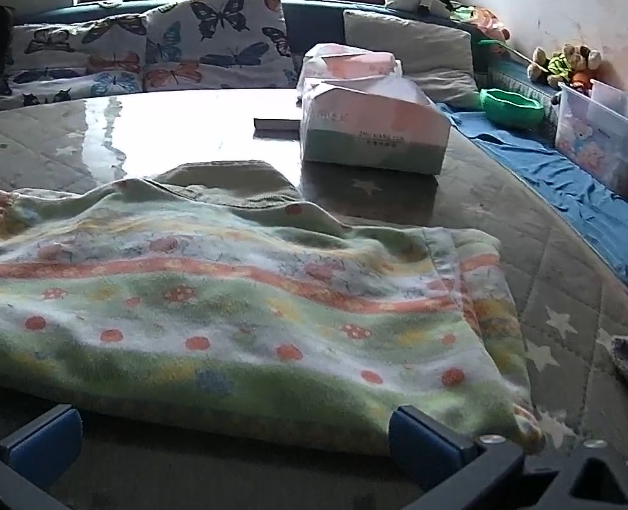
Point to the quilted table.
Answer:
[522,249]

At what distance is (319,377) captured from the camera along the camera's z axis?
170mm

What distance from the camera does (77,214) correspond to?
26.3 cm

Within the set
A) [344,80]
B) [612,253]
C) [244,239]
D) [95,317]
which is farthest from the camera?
[612,253]

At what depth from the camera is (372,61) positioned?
0.515 meters

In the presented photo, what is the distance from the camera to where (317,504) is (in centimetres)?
15.1

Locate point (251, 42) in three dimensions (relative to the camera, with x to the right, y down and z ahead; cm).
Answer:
(-21.6, -83.8, 173.1)

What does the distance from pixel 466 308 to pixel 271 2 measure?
1821 mm

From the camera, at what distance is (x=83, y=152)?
0.384 meters

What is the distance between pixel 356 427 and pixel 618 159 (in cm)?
154.2

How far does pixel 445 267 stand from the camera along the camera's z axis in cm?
24.7

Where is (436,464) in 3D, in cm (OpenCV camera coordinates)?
(3.0, 4.8, 10.2)

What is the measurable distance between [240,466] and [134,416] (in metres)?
0.044

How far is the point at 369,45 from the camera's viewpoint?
1868 mm

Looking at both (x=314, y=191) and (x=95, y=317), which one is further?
(x=314, y=191)

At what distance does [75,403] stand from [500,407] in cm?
16.4

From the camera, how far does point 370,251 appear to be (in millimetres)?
257

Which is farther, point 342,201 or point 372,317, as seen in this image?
point 342,201
